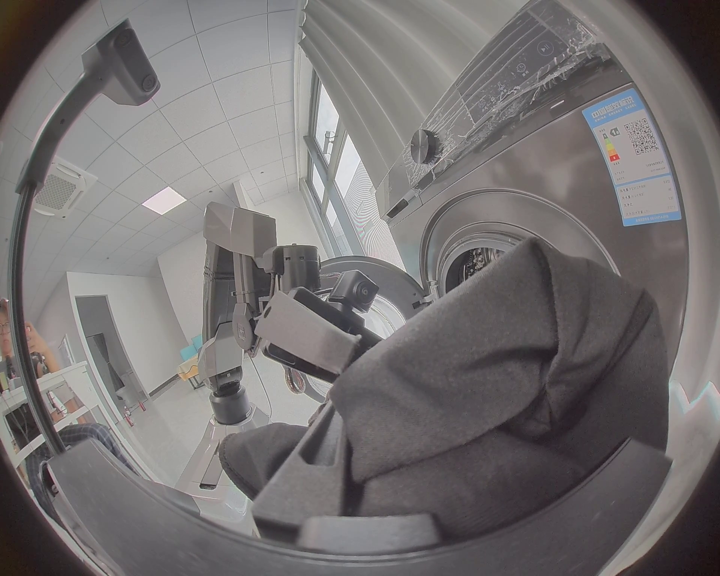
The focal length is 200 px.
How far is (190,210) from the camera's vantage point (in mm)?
2684

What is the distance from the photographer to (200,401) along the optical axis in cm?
193.9

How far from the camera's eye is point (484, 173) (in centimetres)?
20.8

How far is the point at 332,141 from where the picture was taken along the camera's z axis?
1.991 m

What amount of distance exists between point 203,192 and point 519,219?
393.7cm

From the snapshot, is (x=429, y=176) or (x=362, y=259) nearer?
(x=429, y=176)

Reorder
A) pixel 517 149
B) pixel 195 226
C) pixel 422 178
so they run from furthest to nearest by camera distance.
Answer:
pixel 195 226
pixel 422 178
pixel 517 149

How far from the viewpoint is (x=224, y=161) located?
2.183 m

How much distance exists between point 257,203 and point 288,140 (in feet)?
5.709

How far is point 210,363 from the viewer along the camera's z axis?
0.287 m

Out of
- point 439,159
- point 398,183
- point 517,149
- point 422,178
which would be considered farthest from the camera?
point 398,183

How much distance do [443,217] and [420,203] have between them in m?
0.060

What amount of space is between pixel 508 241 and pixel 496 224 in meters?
0.031

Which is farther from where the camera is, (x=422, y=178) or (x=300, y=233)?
(x=300, y=233)

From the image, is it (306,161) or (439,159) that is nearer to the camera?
(439,159)

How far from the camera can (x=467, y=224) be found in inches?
11.57

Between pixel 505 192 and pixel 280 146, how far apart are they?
11.278 feet

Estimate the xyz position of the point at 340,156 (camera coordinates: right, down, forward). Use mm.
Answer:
(-232, -1587, 2077)

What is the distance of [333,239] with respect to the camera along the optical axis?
11.836 ft

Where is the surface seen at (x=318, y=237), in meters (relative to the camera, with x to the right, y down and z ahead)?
(-0.817, -1.002, 3.810)

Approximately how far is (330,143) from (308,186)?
5.812 feet

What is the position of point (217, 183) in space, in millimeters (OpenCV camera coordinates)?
(-2343, -1710, 2524)

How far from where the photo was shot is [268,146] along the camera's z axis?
7.822ft
